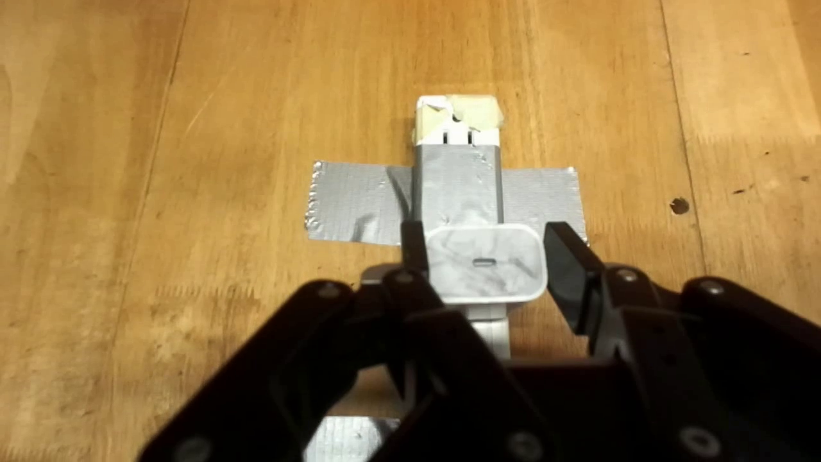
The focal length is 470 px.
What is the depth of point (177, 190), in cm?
27.3
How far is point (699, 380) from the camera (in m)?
0.080
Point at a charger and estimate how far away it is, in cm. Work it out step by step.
Position in the image: (485, 274)
Opposite edges: (485, 225), (486, 304)
Size in the image = √((486 − 485)² + (304 − 225)²) = 79 px
True size ≈ 2.8 cm
Depth = focal length × true size ÷ size in the image = 470 × 2.8 ÷ 79 = 16.7 cm
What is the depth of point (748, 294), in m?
0.118
